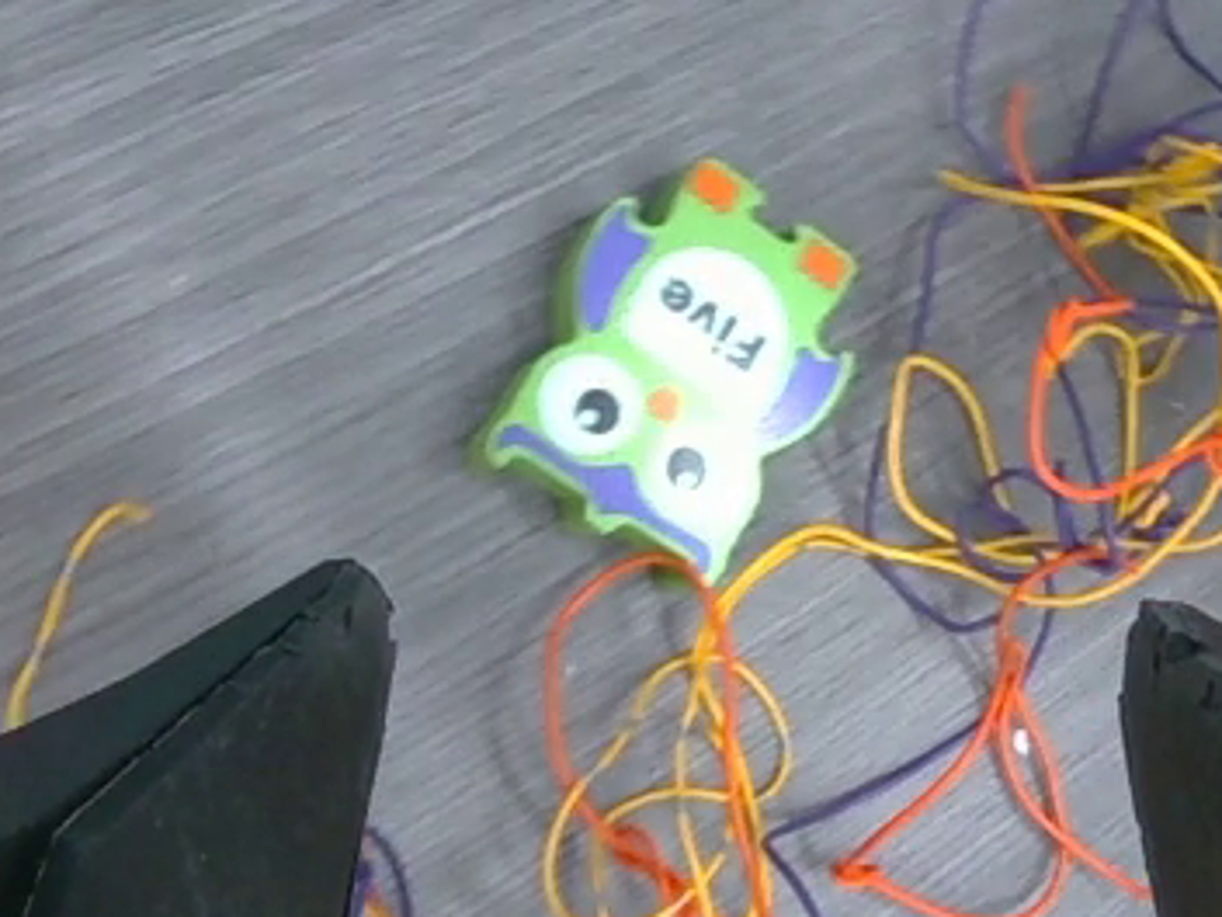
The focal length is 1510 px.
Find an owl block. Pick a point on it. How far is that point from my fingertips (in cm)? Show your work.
Where the fingertips would meet: pixel (749, 623), depth: about 14.9 cm
Owl block: pixel (692, 380), depth: about 27.0 cm
Forward = object depth - fingertip depth = 27.0 - 14.9 = 12.1 cm
Right of the fingertips: about -1.3 cm
Down from the fingertips: about -2.9 cm
Distance = sqrt(forward^2 + right^2 + down^2) = sqrt(12.1^2 + (-1.3)^2 + (-2.9)^2) = 12.5 cm
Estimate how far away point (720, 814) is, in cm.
28.4
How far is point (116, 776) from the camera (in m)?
0.091
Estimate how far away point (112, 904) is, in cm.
8.7
